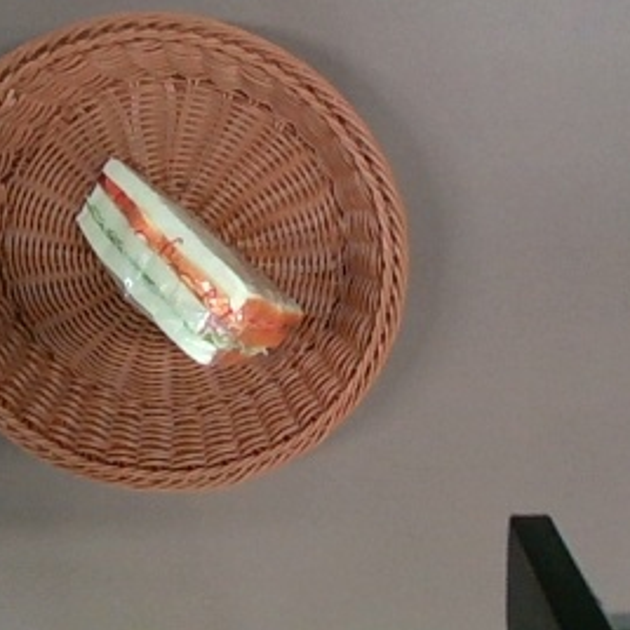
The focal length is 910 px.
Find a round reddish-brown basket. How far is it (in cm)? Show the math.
Position in the image: (205, 106)
Edges: (157, 15), (157, 487)
Apparent size = 487 - 15 = 472 px
Actual size: about 29.0 cm
Distance from the camera = focal length * actual size / apparent size = 910 * 29.0 / 472 = 55.9 cm
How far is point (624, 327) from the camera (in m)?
0.618
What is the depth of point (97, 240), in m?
0.537
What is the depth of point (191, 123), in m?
0.559
